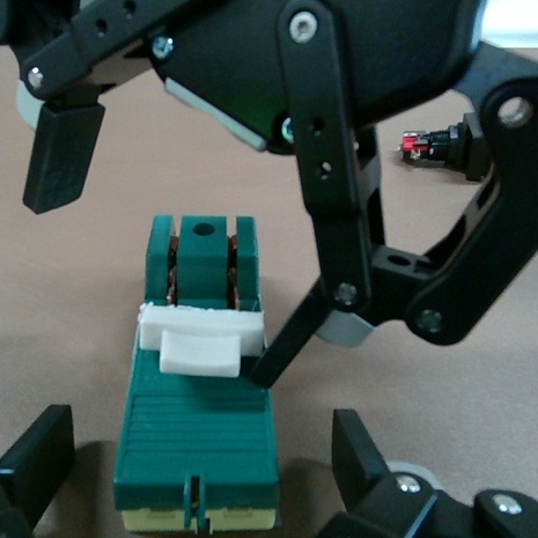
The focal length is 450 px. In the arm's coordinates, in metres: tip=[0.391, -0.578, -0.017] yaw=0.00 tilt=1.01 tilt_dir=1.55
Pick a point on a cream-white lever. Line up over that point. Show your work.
Cream-white lever: pixel (200, 340)
Spot straight below the gripper: (202, 434)
Offset right in the image ~ 0.000 m
Offset up in the image ~ -0.003 m
Image right, in the arm's axes = (cos(yaw), sin(yaw)) = (cos(0.00), sin(0.00)) = (1.000, 0.000)
Image up, in the arm's axes = (-sin(yaw), cos(yaw)) = (0.000, 1.000)
Move = offset right * image right + offset up * image up = 0.000 * (1.000, 0.000) + (-0.003) * (0.000, 1.000) = (0.000, -0.003) m
Goal = tip + move = (0.391, -0.578) + (0.000, -0.003) = (0.391, -0.581) m
Distance to move = sqrt(0.000**2 + (-0.003)**2) = 0.003 m
Already lined up (within 0.02 m)? 0.003 < 0.02, so yes
